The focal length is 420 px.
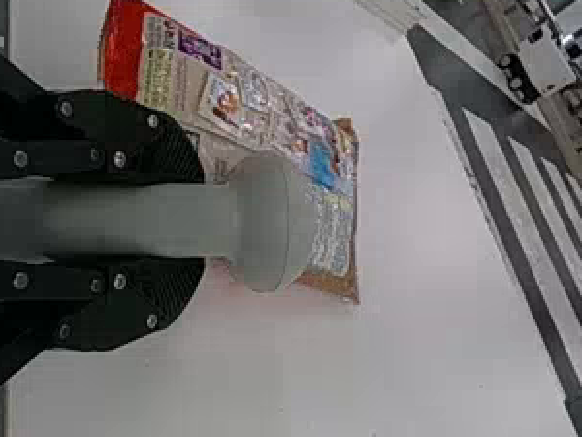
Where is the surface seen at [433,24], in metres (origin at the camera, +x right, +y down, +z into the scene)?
(1.394, -1.899, 3.969)

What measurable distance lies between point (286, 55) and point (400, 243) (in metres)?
0.241

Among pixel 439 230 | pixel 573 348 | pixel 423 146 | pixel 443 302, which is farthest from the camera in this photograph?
pixel 573 348

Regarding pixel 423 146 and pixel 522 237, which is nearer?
pixel 423 146

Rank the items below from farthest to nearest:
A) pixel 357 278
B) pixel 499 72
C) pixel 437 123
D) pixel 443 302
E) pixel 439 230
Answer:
1. pixel 499 72
2. pixel 437 123
3. pixel 439 230
4. pixel 443 302
5. pixel 357 278

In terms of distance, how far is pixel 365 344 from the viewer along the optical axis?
34.2cm

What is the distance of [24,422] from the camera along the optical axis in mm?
191

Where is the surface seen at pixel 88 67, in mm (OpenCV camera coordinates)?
(-135, -102, 298)

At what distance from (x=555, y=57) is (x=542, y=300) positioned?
11.790 ft

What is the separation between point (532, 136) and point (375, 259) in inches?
208.35

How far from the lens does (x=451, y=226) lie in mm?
537

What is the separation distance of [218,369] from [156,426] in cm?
4.5

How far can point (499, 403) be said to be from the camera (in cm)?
42.6

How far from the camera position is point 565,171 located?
16.920 feet

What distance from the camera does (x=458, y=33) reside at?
454.5cm

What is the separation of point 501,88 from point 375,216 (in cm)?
518.3

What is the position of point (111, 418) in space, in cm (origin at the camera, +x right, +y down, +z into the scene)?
(-8.5, 9.6, 21.1)

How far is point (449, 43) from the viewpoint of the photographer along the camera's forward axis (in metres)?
4.024

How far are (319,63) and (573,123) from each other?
8069 millimetres

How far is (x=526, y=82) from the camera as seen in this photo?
5055 mm

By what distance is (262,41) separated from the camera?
448 mm

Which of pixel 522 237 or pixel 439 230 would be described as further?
pixel 522 237

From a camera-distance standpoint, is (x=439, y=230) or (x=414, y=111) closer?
(x=439, y=230)
